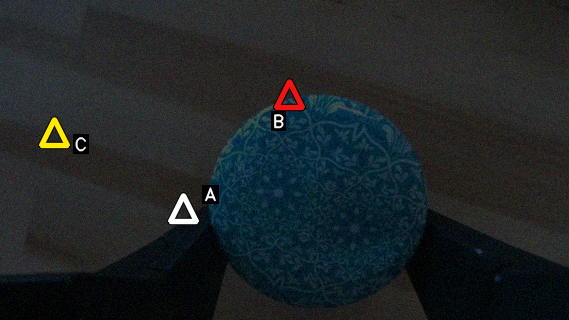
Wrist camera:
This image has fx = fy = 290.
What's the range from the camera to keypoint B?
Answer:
118 mm
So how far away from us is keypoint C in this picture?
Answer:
124 mm
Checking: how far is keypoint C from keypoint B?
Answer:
104 mm
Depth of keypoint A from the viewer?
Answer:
126 mm
